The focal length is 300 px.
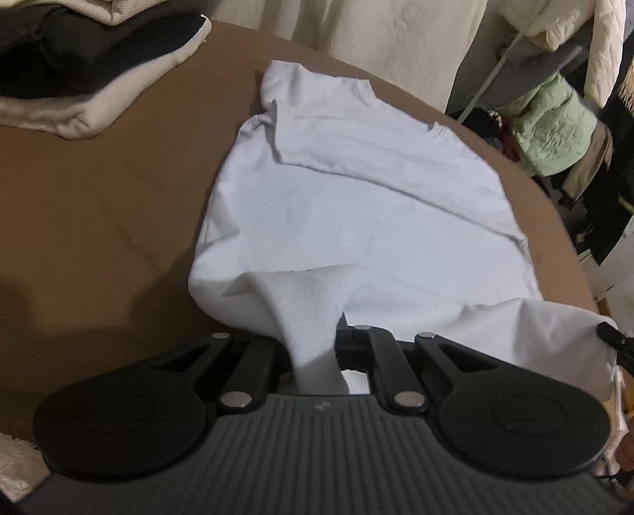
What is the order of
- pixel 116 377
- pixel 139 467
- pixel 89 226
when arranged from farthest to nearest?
pixel 89 226 → pixel 116 377 → pixel 139 467

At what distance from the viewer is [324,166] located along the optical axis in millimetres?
308

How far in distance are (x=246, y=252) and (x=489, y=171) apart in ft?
1.638

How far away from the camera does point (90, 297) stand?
0.496 ft

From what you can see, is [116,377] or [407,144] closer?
[116,377]

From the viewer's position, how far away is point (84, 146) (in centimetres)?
21.0

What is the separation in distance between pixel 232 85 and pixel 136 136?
174mm

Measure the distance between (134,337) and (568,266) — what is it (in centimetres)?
78.0

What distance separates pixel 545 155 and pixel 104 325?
1406 mm

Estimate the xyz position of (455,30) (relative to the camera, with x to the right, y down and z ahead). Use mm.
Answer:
(408, -664, 636)

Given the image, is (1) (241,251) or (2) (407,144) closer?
(1) (241,251)

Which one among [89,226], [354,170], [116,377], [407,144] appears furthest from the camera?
[407,144]

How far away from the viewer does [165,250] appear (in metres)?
0.194

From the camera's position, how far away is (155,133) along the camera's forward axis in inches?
9.99

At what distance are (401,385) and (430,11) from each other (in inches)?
37.67

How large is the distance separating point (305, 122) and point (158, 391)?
1.101 ft

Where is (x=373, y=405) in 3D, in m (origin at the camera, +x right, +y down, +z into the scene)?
(0.012, 0.035, 0.061)

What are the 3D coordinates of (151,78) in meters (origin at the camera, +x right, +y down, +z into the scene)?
(-0.215, -0.221, 0.288)

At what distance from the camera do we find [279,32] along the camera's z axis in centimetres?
70.3

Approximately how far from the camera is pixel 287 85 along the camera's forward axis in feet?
1.215

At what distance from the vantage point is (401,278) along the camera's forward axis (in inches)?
10.34

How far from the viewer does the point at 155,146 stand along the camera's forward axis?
0.243m

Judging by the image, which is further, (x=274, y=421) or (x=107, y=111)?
(x=107, y=111)
